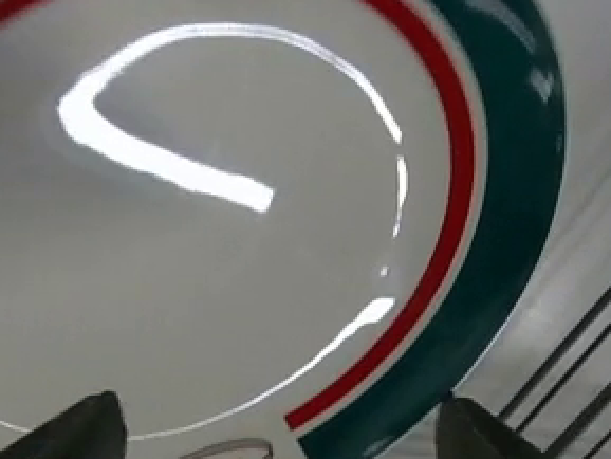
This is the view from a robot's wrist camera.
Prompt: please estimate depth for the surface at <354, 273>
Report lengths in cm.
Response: 23 cm

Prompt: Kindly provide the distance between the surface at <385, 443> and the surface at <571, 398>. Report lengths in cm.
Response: 11 cm

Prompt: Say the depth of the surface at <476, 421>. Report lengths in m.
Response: 0.12 m

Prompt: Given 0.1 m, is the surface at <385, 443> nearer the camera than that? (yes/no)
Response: no

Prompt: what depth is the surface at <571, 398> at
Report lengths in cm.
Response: 33 cm

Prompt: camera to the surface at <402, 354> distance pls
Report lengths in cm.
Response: 25 cm

